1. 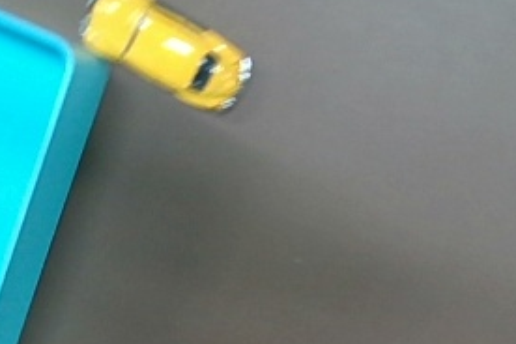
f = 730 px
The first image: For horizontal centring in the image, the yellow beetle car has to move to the right.
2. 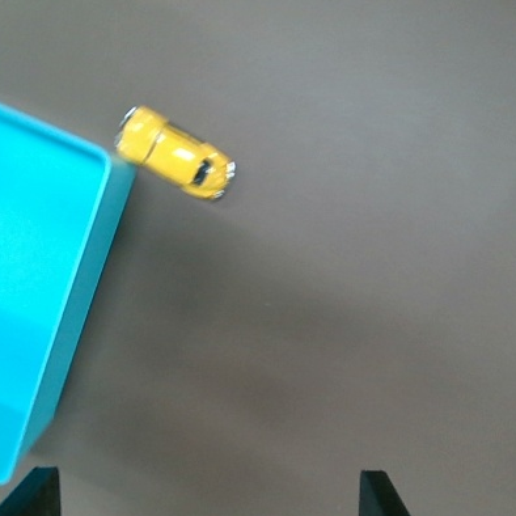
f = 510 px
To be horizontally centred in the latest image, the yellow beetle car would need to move right.
